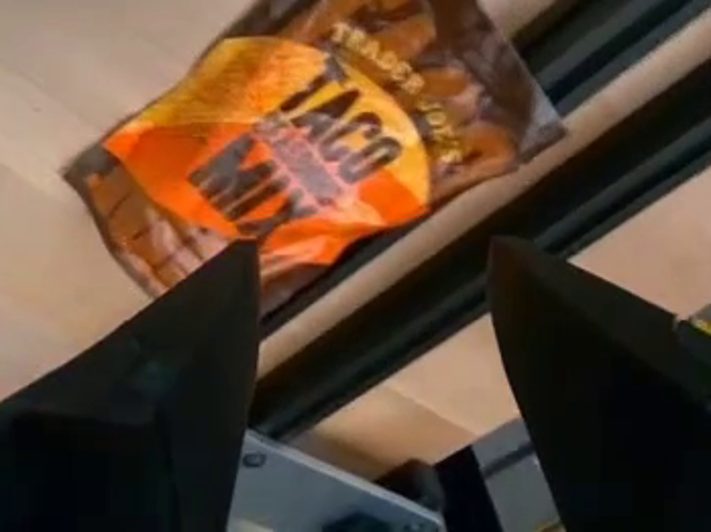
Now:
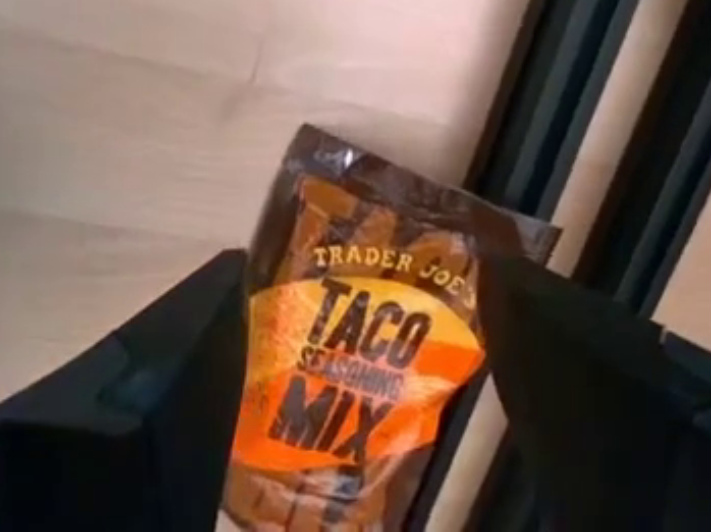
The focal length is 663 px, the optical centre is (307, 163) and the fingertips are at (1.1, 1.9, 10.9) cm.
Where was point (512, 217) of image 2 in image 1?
[537, 96]
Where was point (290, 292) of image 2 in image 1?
[289, 50]
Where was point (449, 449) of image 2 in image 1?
[333, 280]
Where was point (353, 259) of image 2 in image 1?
[368, 53]
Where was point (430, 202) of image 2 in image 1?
[474, 40]
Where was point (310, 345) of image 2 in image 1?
[278, 113]
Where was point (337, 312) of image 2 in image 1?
[321, 95]
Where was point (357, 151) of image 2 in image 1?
out of view
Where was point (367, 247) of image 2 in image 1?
[388, 49]
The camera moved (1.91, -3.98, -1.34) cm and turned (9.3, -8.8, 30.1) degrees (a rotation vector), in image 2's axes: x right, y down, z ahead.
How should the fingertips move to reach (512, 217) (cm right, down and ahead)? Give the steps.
In image 1: (537, 96)
Lens distortion: small
With the camera's turn undone = (537, 96) rotated by (-9.3, 8.8, -30.1) degrees = (607, 60)
Shift in y = 60 - 217 = -157 px
Pixels from centre = 60 - 163 = -103 px
Depth = (focal length · move down - pixels from centre · move ahead) / shift = (663 · (-3.98) - (-103) · (-1.34)) / (-157) = (-2638.74 - 138.02) / (-157) = -2776.76 / (-157) = 17.7 cm
Right of the camera = (x - centre x) · depth / focal length = (512 - 307) · 17.7 / 663 = 5.5 cm
Down from the camera = (y - centre y) · depth / focal length = (217 - 163) · 17.7 / 663 = 1.4 cm
From the fingertips = (right, down, depth) - fingertips = (5.5, 1.4, 17.7) - (1.1, 1.9, 10.9) = (4.4, -0.5, 6.8) cm
Between the fingers? no
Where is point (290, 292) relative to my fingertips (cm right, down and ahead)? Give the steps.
In image 1: (289, 50)
Lens distortion: small
With the camera's turn undone = (289, 50) rotated by (-9.3, 8.8, -30.1) degrees = (360, 152)
Shift in y = 152 - 292 = -140 px
Pixels from centre = 152 - 163 = -11 px
Depth = (focal length · move down - pixels from centre · move ahead) / shift = (663 · (-3.98) - (-11) · (-1.34)) / (-140) = (-2638.74 - 14.74) / (-140) = -2653.48 / (-140) = 19.0 cm
Right of the camera = (x - centre x) · depth / focal length = (290 - 307) · 19.0 / 663 = -0.5 cm
Down from the camera = (y - centre y) · depth / focal length = (292 - 163) · 19.0 / 663 = 3.7 cm
From the fingertips = (right, down, depth) - fingertips = (-0.5, 3.7, 19.0) - (1.1, 1.9, 10.9) = (-1.6, 1.8, 8.1) cm
Between the fingers? no
